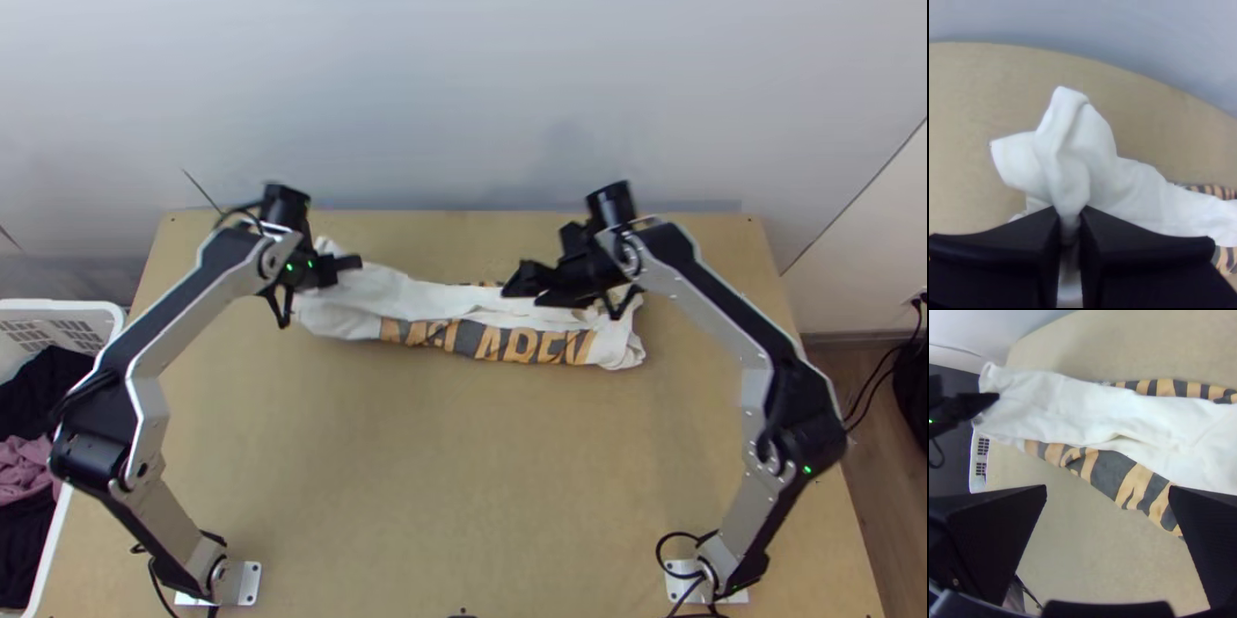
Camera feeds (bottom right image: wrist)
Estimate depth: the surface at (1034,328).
19.2 inches
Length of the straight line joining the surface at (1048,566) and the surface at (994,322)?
28.1 inches
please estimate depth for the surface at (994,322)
18.4 inches
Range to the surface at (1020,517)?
3.2 inches
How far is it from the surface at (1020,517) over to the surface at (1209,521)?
3.1 inches
